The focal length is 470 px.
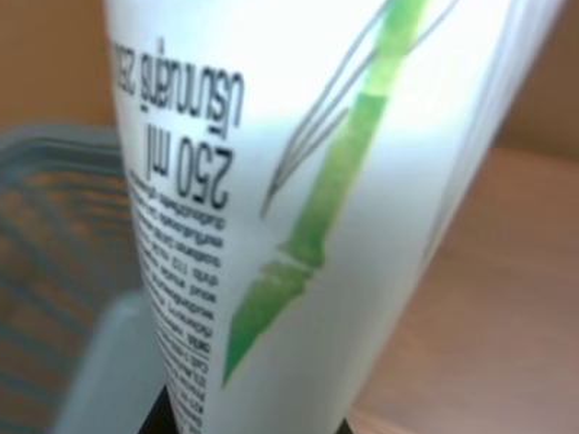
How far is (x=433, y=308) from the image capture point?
1.771ft

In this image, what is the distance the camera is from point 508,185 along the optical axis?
615mm

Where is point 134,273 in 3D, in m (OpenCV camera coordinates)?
(-0.171, 0.062, 0.502)

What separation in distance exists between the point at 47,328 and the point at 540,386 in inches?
19.32

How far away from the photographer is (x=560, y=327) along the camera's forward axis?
0.52 metres

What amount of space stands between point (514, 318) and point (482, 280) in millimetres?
50

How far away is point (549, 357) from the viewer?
1.651ft

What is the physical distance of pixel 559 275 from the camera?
1.799 ft

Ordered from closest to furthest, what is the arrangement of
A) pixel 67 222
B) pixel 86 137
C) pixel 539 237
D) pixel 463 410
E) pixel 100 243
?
1. pixel 86 137
2. pixel 67 222
3. pixel 100 243
4. pixel 463 410
5. pixel 539 237

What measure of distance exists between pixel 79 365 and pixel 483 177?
0.53 meters

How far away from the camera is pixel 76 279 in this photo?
1.530ft

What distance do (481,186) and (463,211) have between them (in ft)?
0.14

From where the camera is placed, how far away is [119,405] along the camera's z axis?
0.47 m

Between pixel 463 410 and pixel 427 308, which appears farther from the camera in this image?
pixel 427 308

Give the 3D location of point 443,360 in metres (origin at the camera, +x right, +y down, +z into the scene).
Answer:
(0.158, 0.150, 0.509)

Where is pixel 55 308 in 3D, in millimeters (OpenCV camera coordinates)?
(-235, 92, 448)

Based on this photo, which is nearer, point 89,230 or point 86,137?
point 86,137

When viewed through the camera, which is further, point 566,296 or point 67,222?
point 566,296

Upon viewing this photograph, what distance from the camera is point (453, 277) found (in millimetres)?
557

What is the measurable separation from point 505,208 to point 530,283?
99mm

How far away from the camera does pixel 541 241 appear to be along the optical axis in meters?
0.57

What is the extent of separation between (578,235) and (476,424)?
250mm

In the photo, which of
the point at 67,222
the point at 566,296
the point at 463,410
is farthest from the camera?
the point at 566,296
